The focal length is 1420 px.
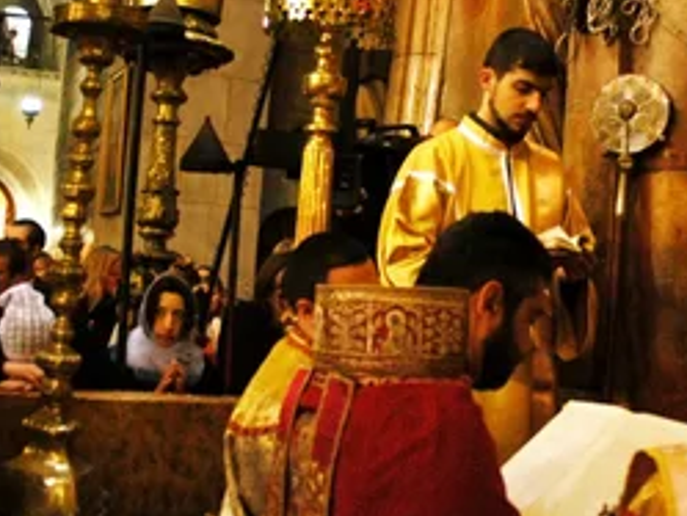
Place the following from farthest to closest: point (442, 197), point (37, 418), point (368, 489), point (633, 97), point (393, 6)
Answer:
point (393, 6)
point (633, 97)
point (442, 197)
point (37, 418)
point (368, 489)

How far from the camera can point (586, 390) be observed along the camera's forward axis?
22.1 feet

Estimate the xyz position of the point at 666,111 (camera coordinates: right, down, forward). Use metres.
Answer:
(1.51, -0.69, 6.55)

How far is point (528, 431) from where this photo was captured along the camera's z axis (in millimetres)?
4912

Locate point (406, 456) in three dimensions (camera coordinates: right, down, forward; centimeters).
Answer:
(11, 34, 245)

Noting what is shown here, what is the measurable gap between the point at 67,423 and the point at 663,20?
3848 mm

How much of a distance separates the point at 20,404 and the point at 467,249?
79.5 inches

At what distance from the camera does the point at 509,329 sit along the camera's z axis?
269cm

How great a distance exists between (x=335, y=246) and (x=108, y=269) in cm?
446

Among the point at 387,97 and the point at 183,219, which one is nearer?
the point at 387,97

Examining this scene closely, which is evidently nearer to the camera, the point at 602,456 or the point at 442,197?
the point at 602,456

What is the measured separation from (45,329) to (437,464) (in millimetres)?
4737

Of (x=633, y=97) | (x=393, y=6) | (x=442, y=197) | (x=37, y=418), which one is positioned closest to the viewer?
(x=37, y=418)

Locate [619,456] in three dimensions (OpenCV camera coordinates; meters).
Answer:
(0.65, 0.47, 3.28)

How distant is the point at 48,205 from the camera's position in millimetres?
24430

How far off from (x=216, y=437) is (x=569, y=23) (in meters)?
3.70

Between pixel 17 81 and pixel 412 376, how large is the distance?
909 inches

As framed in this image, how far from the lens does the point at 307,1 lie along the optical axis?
21.7ft

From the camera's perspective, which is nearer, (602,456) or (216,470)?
(602,456)

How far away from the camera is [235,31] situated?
14.2 m

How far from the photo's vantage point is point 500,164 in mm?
5487

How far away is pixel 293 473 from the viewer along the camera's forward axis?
2599 millimetres

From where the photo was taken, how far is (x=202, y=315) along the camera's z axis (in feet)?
21.1
